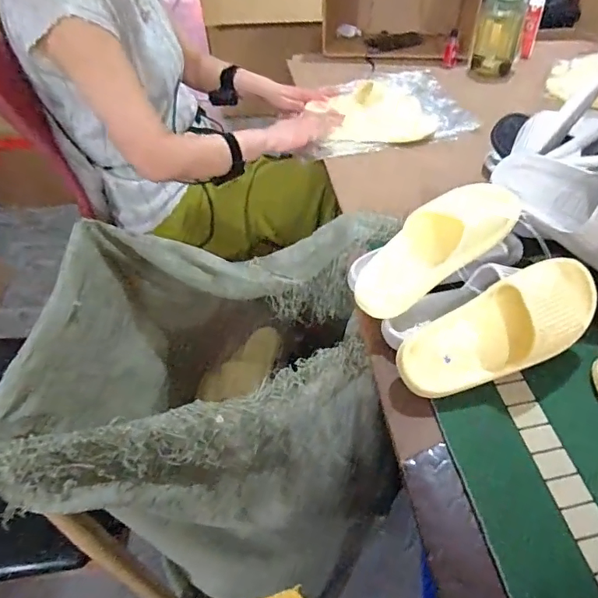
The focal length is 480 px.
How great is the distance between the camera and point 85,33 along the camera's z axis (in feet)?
2.777

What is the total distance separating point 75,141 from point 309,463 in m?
0.754

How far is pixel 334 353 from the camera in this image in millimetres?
692

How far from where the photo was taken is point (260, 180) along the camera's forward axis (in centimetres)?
104.8

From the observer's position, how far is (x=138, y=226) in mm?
1065

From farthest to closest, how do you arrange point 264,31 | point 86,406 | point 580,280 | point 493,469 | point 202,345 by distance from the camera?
point 264,31
point 202,345
point 86,406
point 580,280
point 493,469

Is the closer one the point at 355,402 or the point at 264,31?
the point at 355,402

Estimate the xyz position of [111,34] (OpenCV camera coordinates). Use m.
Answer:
(-0.301, -0.429, 0.859)

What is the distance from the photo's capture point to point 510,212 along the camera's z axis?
0.612 meters

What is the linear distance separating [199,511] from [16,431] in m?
0.252

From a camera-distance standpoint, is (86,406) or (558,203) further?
(86,406)

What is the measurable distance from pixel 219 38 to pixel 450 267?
2479 mm

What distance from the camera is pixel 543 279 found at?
52.5cm

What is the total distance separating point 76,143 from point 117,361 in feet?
1.505

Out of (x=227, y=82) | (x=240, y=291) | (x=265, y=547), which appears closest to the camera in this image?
(x=265, y=547)

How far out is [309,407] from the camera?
0.692 m

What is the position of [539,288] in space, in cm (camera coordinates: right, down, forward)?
(27.4, -1.2, 51.8)

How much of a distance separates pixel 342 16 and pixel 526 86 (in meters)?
0.608

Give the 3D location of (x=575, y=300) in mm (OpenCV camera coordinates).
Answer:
(324, 2, 529)

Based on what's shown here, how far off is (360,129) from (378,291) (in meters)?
0.502

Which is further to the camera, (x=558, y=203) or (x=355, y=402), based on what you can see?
(x=355, y=402)

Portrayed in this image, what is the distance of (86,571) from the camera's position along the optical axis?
104.8cm

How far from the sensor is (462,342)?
53.6 cm
